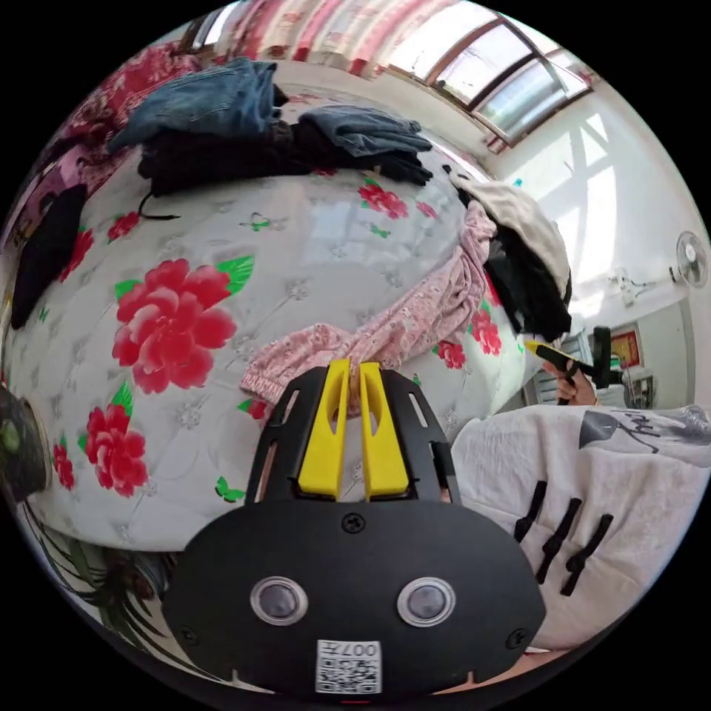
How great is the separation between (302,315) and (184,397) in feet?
0.614

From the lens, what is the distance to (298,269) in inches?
11.45

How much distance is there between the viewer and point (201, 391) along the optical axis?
206 mm

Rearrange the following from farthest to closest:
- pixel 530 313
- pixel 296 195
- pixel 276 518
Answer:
pixel 530 313, pixel 296 195, pixel 276 518

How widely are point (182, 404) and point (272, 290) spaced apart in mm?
190

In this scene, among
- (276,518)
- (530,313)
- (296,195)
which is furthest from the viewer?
(530,313)

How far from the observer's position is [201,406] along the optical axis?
201mm

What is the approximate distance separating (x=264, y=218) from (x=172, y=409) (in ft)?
1.063

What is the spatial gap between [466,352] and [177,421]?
19.08 inches

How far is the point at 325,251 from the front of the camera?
12.53 inches

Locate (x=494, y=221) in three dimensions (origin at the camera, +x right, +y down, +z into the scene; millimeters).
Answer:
(561, -574, 629)

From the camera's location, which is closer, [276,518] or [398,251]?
[276,518]

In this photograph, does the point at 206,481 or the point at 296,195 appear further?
the point at 296,195

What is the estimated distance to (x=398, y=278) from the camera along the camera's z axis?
0.367m

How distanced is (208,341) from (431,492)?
0.273 metres

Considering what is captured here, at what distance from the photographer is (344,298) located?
1.016ft

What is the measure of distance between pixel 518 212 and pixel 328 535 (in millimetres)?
1091

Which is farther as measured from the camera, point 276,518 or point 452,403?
point 452,403

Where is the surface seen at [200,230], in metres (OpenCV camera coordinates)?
(-0.252, -0.208, 0.236)

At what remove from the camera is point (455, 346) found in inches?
14.79

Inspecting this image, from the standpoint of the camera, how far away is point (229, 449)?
0.202 metres

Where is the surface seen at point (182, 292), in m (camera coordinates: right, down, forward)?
(-0.237, -0.092, 0.213)

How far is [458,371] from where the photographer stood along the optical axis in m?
0.357
